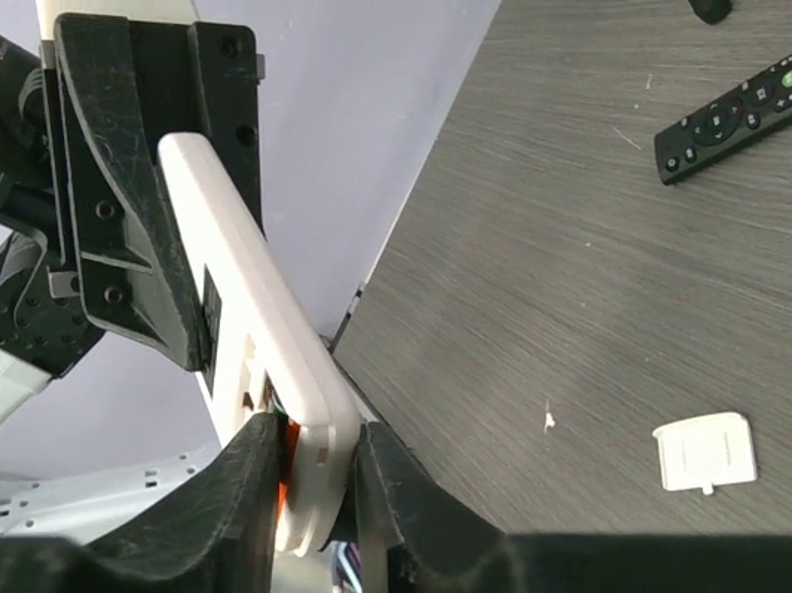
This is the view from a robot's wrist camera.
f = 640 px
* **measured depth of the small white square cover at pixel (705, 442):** 34.1 centimetres
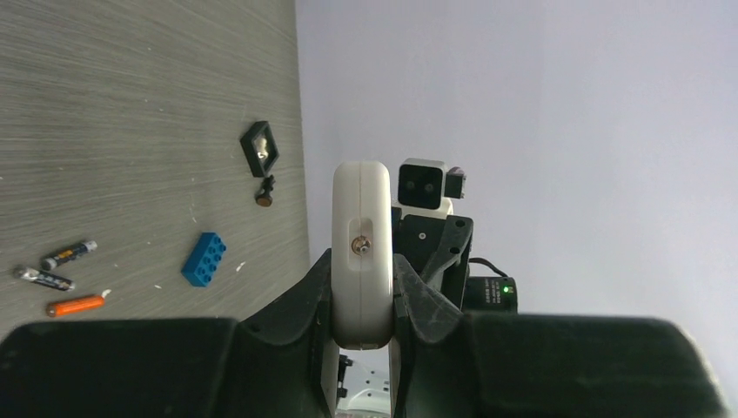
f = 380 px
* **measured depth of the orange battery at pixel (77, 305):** 31.7 centimetres
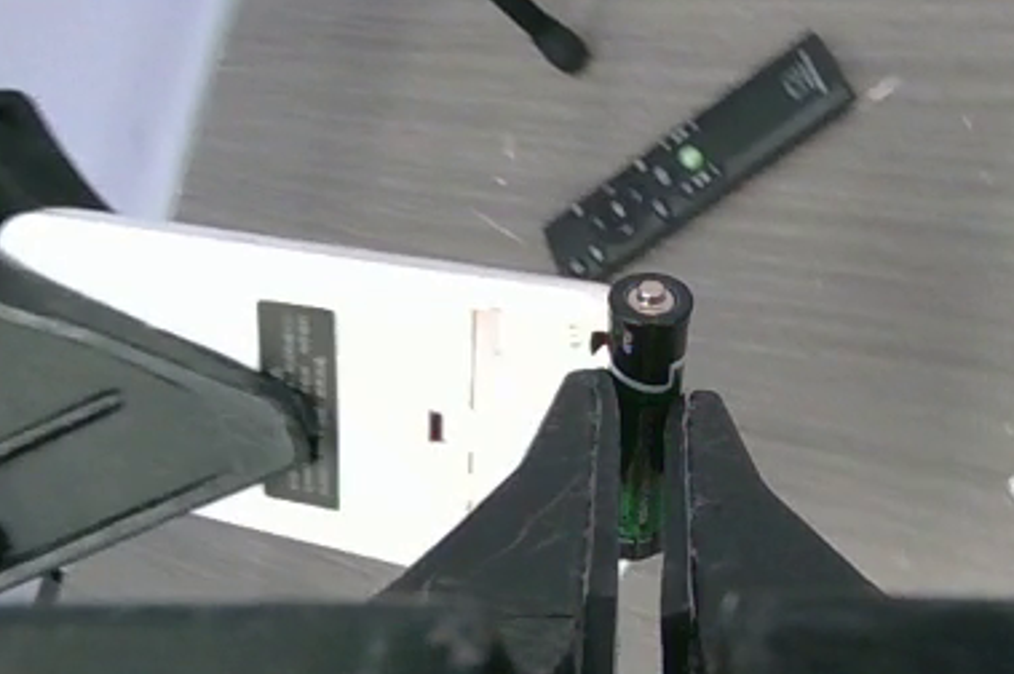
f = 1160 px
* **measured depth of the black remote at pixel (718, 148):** 49.3 centimetres
